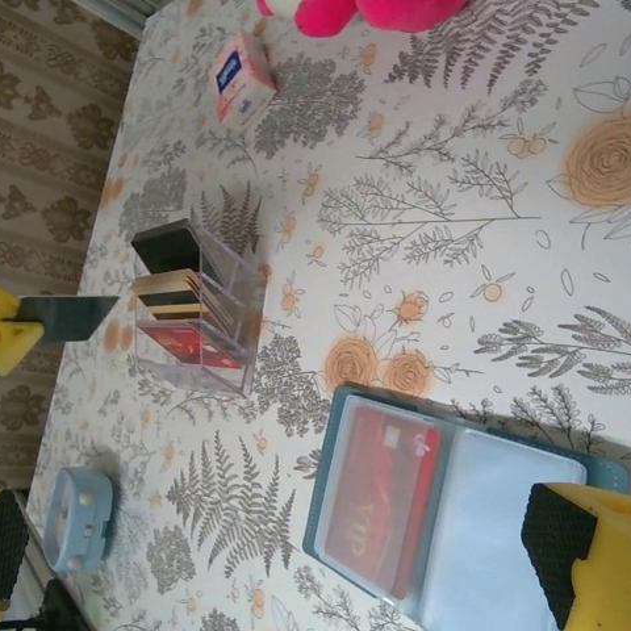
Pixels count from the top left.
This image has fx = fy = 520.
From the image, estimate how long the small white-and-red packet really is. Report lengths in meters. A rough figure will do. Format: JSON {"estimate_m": 0.08}
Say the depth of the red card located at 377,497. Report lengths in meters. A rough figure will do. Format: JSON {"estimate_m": 0.27}
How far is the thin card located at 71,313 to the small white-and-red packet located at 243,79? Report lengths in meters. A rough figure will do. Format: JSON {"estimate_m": 0.25}
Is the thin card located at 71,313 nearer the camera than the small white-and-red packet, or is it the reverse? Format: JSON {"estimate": "thin card"}
